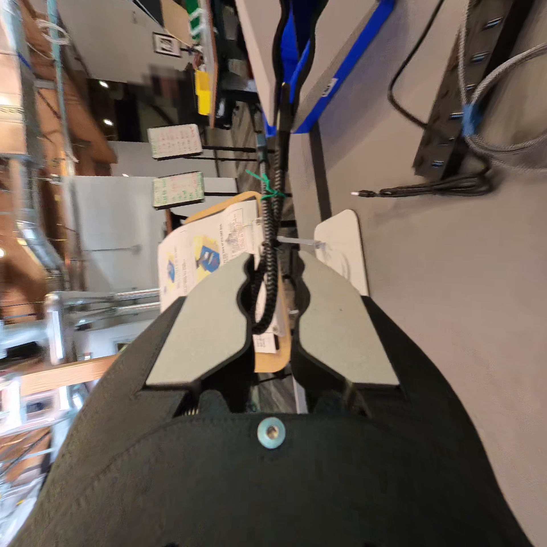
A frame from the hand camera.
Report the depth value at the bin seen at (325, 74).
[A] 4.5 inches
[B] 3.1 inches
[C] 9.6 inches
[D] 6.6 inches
A
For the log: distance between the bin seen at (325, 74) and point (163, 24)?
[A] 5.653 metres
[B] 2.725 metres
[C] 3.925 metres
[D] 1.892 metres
B
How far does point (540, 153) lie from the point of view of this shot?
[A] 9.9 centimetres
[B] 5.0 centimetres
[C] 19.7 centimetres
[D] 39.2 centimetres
C
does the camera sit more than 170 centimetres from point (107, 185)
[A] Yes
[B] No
A
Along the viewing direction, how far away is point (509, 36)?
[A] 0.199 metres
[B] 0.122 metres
A
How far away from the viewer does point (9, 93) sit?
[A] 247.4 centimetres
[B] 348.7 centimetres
A
